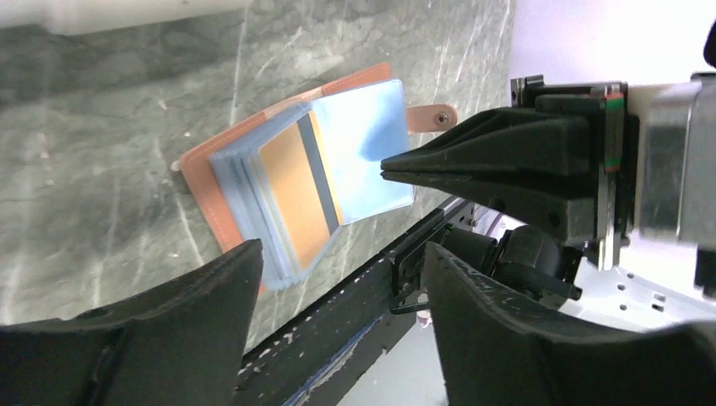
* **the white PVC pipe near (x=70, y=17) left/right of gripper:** left
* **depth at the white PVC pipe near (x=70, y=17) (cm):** 13.2
